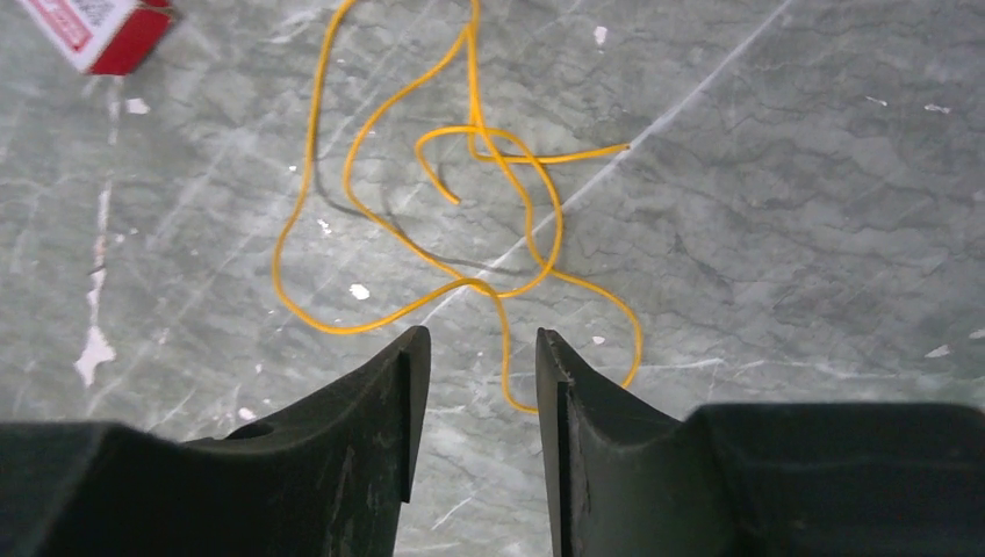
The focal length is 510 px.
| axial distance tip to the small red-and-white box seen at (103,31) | 9.0 cm. |
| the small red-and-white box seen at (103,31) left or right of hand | Left. |
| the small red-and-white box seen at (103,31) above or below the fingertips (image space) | Above. |
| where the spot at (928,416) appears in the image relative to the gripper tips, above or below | Below. |
